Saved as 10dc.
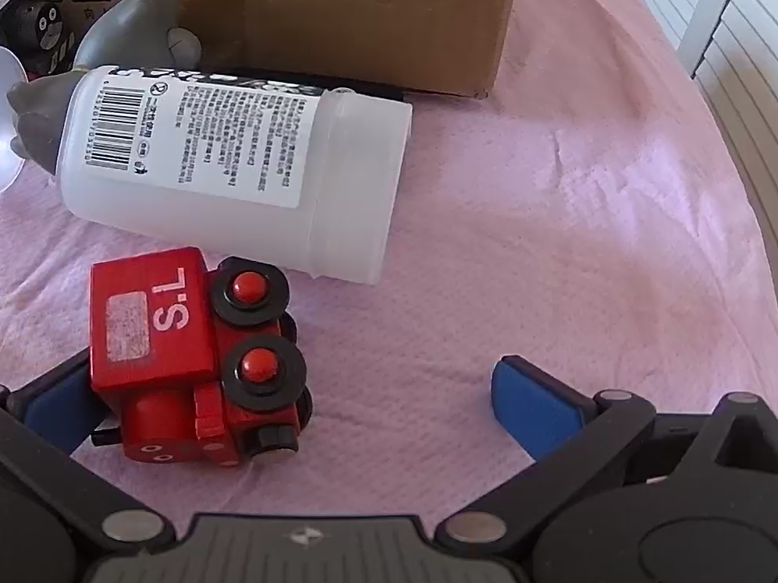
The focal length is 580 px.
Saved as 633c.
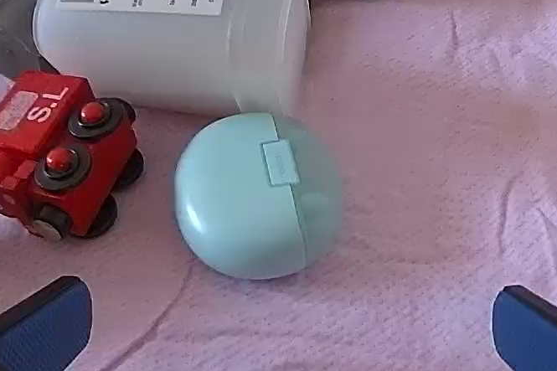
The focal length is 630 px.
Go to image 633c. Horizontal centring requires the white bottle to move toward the right.
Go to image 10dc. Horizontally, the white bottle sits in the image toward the left.
